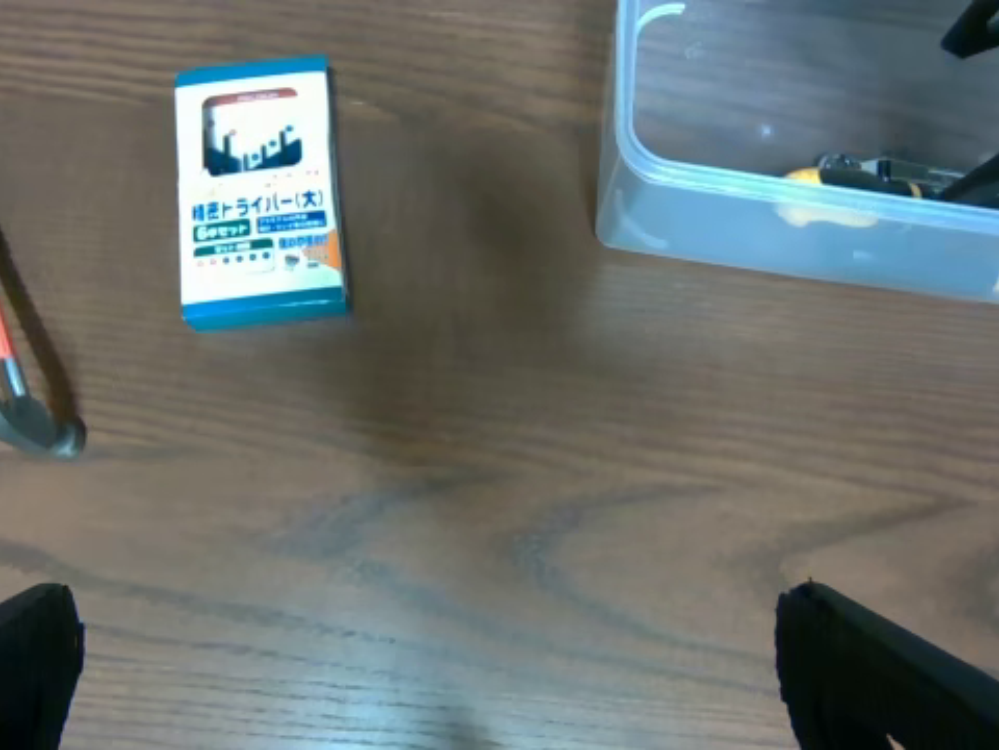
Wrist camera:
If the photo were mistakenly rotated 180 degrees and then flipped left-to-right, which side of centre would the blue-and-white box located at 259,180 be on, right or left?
Left.
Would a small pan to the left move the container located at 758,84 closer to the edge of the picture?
Yes.
